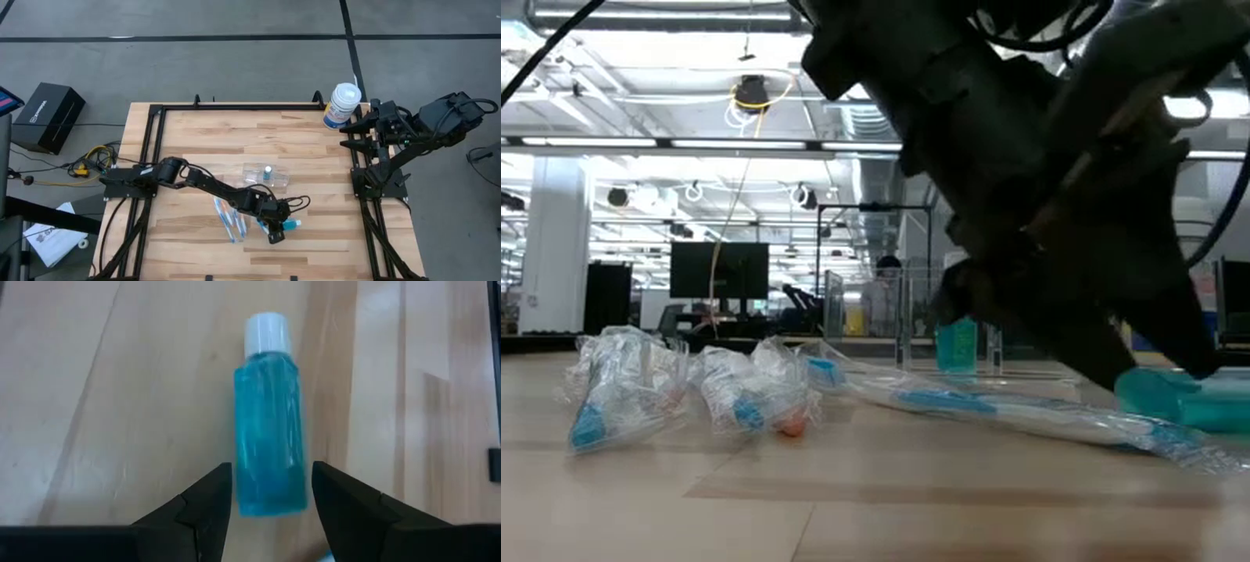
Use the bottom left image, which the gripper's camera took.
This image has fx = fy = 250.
Q: After a 0.37 inches push forward along its pointing axis, is the end effector still shy of the white cap @ (267,336)?
A: Yes
Q: Which horizontal and vertical shift centers the end effector on the white cap @ (267,336)?
A: Left by 0.1 inches, up by 2.1 inches
